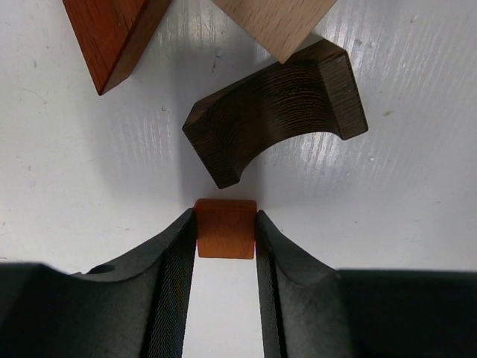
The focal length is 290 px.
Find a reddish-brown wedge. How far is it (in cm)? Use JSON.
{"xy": [111, 37], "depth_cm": 8.7}
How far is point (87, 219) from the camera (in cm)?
16.7
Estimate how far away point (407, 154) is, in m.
0.14
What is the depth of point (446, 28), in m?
0.11
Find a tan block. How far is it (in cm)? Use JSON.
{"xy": [276, 22], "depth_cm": 8.3}
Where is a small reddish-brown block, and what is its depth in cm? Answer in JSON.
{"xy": [226, 237], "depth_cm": 14.7}
